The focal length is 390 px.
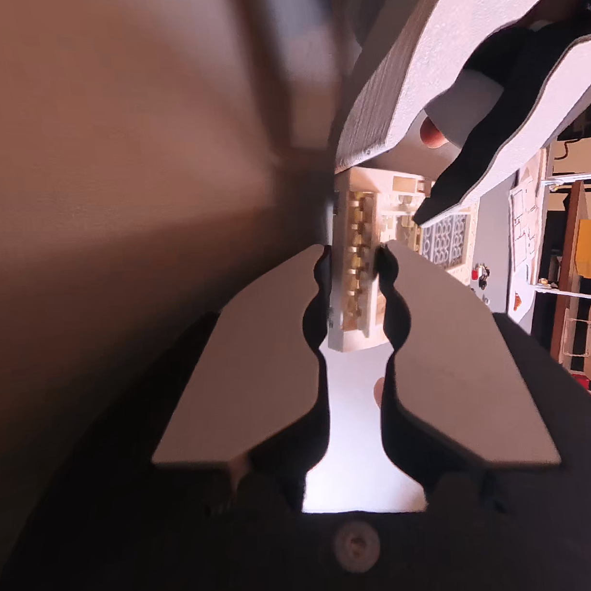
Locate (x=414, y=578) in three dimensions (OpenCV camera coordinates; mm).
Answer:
(15, 34, 47)

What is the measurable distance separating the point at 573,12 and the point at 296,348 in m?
0.152

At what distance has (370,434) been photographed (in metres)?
0.200

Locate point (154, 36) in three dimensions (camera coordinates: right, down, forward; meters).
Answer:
(-0.031, -0.060, 0.093)

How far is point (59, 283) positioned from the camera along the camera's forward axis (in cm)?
8.8

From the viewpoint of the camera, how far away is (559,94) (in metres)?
0.123

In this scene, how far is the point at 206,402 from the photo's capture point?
0.255 ft

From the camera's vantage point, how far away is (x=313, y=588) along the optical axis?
48 mm

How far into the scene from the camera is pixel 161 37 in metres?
0.094

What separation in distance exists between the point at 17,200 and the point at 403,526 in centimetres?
8.6

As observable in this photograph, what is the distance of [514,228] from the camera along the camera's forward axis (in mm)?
380

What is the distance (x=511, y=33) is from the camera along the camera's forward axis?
0.135 meters

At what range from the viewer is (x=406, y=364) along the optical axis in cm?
7.9

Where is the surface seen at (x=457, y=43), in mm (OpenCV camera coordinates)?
(44, -68, 95)
